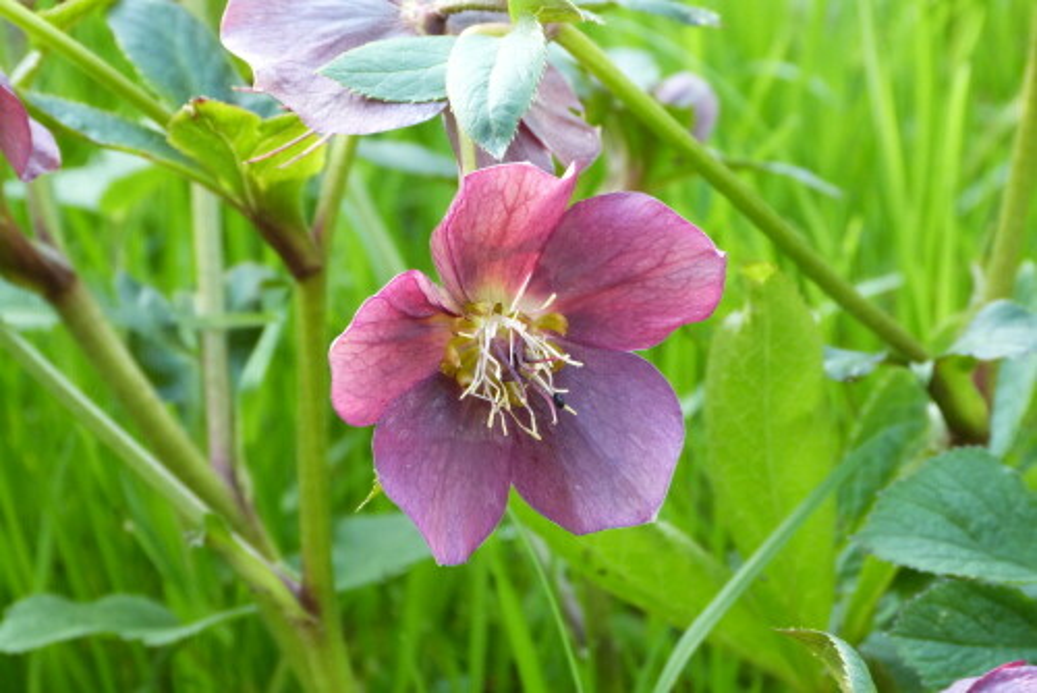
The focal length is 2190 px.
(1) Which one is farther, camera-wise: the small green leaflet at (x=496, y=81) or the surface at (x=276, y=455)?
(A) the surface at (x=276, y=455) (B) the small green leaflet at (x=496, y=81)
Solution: (A)
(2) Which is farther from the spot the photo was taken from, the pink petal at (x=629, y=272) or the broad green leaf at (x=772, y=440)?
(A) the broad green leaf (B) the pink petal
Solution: (A)
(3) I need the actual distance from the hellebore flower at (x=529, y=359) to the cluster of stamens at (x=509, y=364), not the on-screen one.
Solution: 0.5 cm
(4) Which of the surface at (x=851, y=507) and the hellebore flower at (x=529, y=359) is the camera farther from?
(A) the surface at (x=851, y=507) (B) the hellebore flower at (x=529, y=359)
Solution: (A)
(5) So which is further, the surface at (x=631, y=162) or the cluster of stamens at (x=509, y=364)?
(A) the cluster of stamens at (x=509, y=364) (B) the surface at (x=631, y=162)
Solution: (B)
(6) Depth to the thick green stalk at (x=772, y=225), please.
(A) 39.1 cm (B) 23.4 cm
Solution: (A)
